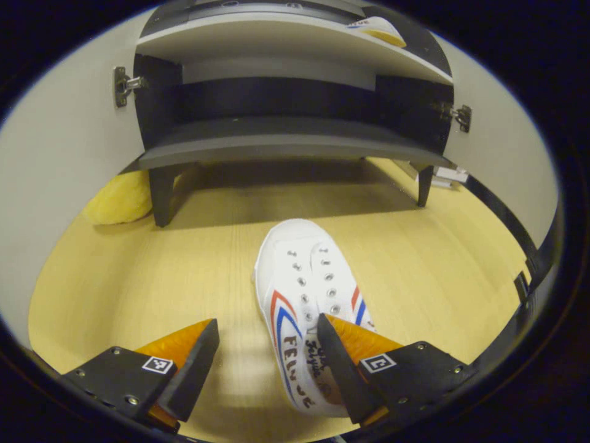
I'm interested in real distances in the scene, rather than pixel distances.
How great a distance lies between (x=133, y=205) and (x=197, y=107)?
0.954ft

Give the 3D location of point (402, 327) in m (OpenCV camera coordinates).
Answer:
(0.128, 0.130, 0.165)

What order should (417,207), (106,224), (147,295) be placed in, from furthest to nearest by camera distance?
(417,207) → (106,224) → (147,295)

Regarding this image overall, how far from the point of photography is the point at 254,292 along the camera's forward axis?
0.631ft

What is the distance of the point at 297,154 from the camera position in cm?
20.4

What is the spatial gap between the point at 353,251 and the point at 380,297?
0.255ft

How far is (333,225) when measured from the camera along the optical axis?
0.927 ft

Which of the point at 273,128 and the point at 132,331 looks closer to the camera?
the point at 132,331

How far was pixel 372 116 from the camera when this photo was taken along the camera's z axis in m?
0.431

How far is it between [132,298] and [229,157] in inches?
8.64

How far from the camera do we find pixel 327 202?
32.4cm

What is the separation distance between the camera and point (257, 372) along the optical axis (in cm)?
12.5

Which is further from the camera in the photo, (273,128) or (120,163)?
(273,128)

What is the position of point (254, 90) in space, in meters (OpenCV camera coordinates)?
(-0.075, -0.334, 0.340)

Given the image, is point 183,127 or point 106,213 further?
point 183,127

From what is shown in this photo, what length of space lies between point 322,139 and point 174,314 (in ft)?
0.921

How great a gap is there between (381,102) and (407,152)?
298mm

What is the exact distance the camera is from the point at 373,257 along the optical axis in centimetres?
24.1

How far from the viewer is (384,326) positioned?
0.167 meters

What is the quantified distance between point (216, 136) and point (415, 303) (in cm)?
34.4

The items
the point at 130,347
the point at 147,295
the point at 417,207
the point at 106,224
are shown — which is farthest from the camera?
the point at 417,207

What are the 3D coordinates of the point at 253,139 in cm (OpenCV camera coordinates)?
(-4.4, -10.5, 20.2)

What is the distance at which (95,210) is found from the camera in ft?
0.601
